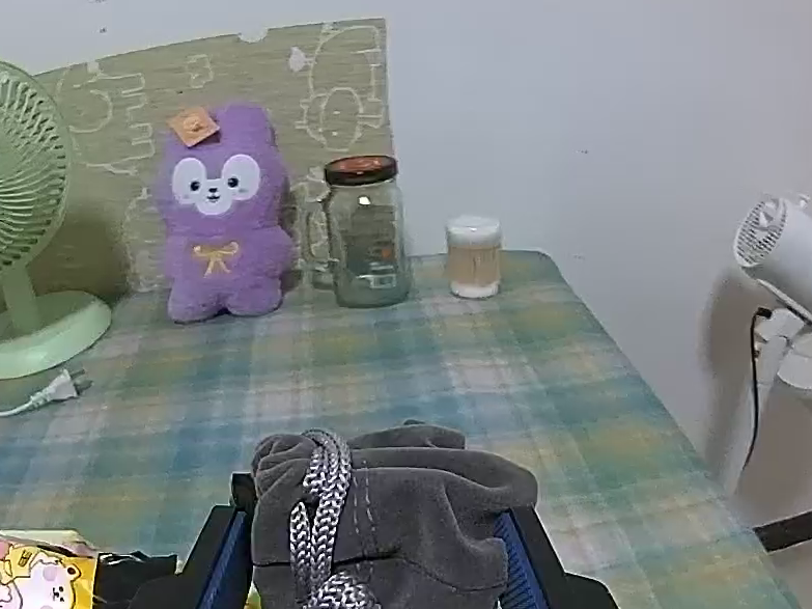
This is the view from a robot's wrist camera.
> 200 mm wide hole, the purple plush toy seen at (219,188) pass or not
Yes
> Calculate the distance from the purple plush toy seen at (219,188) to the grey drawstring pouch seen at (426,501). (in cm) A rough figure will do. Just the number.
56
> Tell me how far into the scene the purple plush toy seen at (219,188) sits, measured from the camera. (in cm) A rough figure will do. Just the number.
61
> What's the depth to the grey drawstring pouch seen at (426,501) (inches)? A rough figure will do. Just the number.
4
